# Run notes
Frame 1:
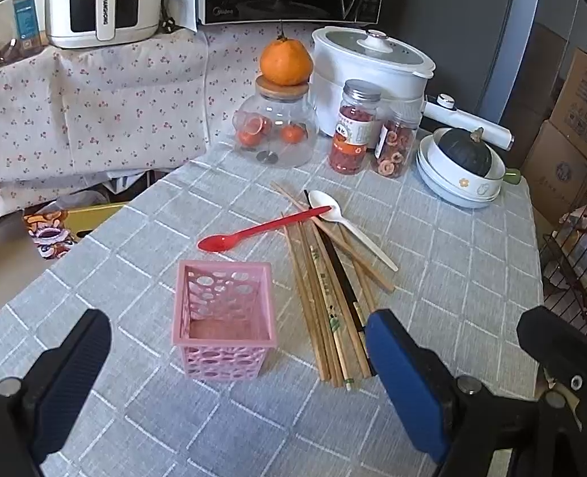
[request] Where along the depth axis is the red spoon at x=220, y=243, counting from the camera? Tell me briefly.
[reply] It's roughly 0.416 m from the lens.
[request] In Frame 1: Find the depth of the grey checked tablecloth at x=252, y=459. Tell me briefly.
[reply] Roughly 0.264 m.
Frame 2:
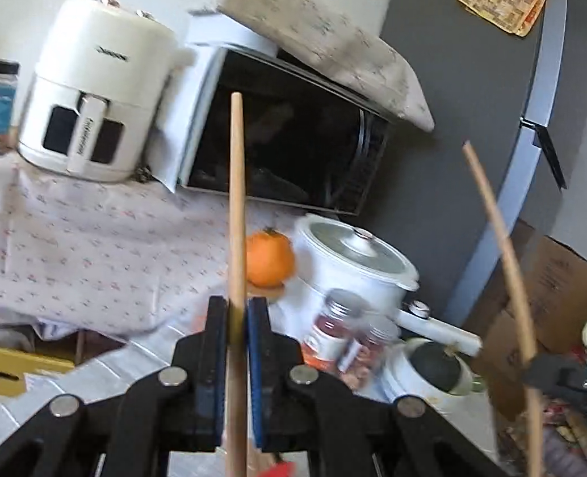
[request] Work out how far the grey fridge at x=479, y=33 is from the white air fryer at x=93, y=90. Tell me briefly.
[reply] Somewhere around 0.932 m.
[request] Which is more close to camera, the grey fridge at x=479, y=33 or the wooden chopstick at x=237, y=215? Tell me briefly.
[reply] Pretty sure it's the wooden chopstick.
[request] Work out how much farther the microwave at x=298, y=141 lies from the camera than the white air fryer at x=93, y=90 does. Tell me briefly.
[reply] The microwave at x=298, y=141 sits 0.217 m further back.
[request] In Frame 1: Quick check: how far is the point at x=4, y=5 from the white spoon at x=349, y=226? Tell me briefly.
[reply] Looks like 0.694 m.
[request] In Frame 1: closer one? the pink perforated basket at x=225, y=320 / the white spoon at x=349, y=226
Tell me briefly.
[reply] Closer: the pink perforated basket
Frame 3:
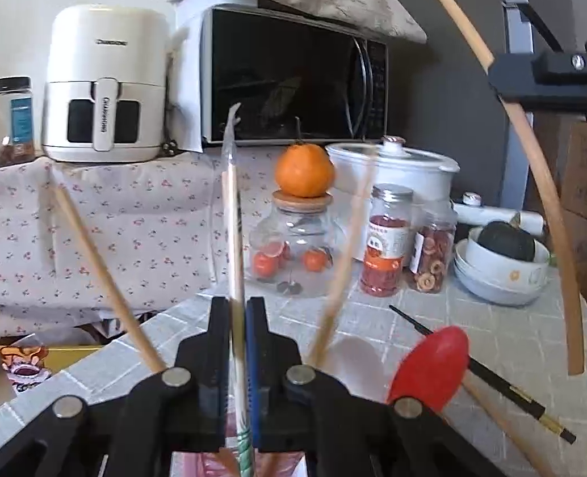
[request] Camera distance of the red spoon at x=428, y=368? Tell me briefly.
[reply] Roughly 0.182 m from the viewpoint.
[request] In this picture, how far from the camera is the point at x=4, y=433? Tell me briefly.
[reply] About 0.175 m from the camera.
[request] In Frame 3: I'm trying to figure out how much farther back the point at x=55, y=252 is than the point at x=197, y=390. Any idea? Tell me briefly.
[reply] The point at x=55, y=252 sits 0.407 m further back.
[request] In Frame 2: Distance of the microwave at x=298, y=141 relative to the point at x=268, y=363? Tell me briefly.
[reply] About 0.603 m, straight-line.
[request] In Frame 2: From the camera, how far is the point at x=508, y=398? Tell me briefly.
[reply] The depth is 1.000 m.
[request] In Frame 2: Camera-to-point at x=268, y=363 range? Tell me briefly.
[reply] Approximately 0.080 m.
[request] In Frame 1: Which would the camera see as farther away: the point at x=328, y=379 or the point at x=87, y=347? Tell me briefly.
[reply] That's the point at x=328, y=379.
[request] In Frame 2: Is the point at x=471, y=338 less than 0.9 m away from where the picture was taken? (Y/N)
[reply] Y
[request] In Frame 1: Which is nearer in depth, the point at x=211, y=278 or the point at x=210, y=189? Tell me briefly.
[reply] Looks like the point at x=211, y=278.
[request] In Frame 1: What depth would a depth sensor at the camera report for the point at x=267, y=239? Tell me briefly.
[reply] 0.442 m or so.
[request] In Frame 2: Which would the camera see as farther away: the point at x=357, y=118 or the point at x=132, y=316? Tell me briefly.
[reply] It would be the point at x=357, y=118.
